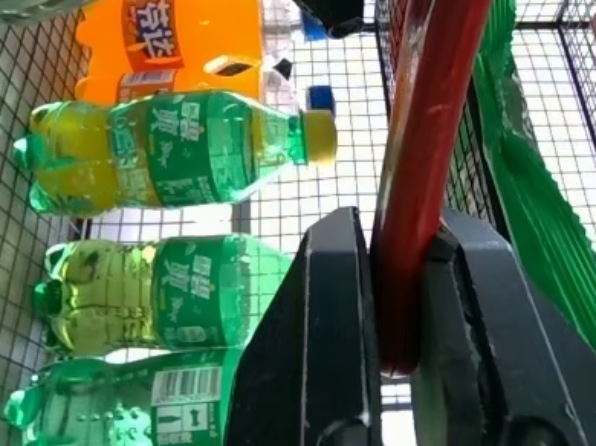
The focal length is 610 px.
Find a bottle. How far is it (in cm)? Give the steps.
Location: (170, 148)
Edges: (19, 164), (334, 136)
Size in the image = √((334 − 19)² + (164 − 136)²) = 316 px
Real size ≈ 16.2 cm
Depth = focal length × real size ÷ size in the image = 610 × 16.2 ÷ 316 = 31.3 cm
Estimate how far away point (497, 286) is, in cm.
7.1
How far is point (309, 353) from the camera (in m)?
0.064
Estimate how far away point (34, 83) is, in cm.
32.4
